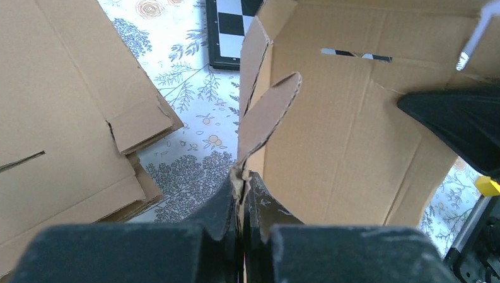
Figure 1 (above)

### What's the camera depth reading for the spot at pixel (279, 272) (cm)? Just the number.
3.0

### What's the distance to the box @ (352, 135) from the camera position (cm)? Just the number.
23.0

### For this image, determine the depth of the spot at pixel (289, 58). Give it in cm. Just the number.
22.0

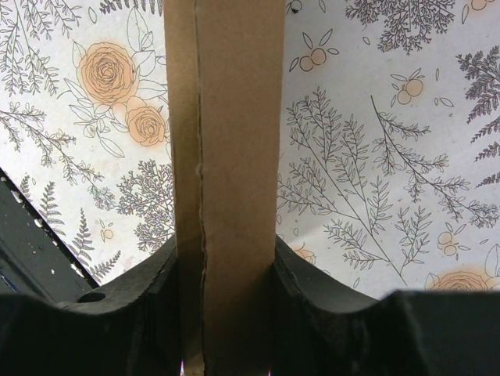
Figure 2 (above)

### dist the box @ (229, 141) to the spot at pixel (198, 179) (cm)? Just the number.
1.4

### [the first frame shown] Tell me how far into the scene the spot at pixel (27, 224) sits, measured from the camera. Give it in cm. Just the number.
22.6

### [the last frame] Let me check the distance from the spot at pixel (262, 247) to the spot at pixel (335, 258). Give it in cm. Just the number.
16.0

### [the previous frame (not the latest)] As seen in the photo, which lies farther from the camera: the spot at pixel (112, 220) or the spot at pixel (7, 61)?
spot at pixel (7, 61)

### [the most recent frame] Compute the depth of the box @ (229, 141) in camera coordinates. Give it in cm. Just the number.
9.4

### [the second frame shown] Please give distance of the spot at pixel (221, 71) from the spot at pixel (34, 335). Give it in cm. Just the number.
7.3

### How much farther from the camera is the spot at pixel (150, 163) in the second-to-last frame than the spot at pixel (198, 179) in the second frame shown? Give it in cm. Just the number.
20.4

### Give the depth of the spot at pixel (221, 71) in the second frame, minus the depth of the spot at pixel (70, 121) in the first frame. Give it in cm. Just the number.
-17.9

